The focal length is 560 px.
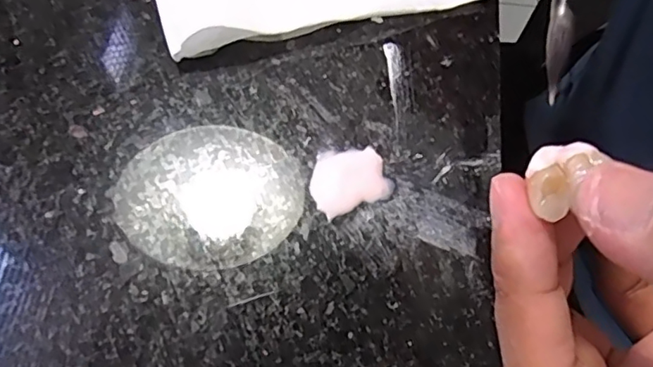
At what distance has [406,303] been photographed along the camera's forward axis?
124 mm

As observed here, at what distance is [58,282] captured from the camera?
0.418 ft

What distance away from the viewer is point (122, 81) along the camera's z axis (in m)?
0.152

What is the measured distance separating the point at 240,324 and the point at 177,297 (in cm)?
1.6

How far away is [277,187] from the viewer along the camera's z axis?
0.450ft

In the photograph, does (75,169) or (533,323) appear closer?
(533,323)

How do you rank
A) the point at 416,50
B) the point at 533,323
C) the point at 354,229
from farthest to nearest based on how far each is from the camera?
1. the point at 416,50
2. the point at 354,229
3. the point at 533,323

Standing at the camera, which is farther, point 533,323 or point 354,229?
point 354,229

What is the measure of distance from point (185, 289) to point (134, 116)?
1.93 inches

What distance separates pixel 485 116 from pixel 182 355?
0.306 ft

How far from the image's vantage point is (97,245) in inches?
5.17

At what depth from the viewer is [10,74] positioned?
6.02 inches

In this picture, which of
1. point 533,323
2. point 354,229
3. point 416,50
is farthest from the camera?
point 416,50

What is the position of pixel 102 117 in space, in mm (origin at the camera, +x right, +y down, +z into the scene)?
(-57, -17, 147)

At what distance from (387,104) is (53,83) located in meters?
0.088

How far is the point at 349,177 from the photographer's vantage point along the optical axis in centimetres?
13.8

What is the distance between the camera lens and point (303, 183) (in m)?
0.138

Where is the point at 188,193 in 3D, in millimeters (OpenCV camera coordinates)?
(-33, 2, 136)

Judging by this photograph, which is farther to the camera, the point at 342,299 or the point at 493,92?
the point at 493,92

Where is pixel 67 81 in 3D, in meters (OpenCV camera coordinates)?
(-0.068, -0.027, 0.152)

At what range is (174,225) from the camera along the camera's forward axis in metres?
0.133

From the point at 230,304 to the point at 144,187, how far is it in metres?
0.037

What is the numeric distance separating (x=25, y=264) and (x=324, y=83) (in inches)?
3.29
